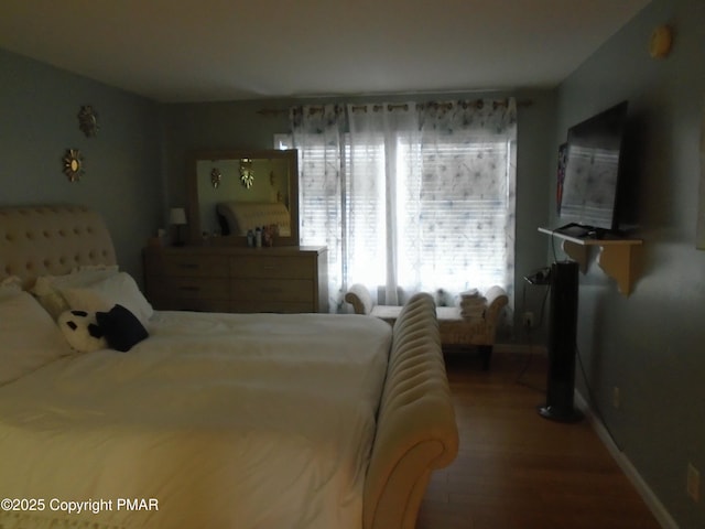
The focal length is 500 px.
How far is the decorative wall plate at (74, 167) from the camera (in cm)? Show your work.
Edges: (71, 148), (73, 182)
Real size ≈ 24.3 cm
Size in pixels = √((73 − 71)² + (182 − 148)²) = 34 px
Distance from the camera = focal length × real size ÷ size in pixels = 500 × 24.3 ÷ 34 = 357.4 cm
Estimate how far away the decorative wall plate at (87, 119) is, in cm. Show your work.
Edges: (85, 104), (90, 137)
Real size ≈ 25.0 cm
Size in pixels = √((90 − 85)² + (137 − 104)²) = 33 px
Distance from the camera = focal length × real size ÷ size in pixels = 500 × 25.0 ÷ 33 = 378.8 cm
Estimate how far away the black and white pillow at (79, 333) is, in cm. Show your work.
Edges: (73, 310), (89, 352)
Real size ≈ 23.2 cm
Size in pixels = √((89 − 73)² + (352 − 310)²) = 45 px
Distance from the camera = focal length × real size ÷ size in pixels = 500 × 23.2 ÷ 45 = 257.8 cm
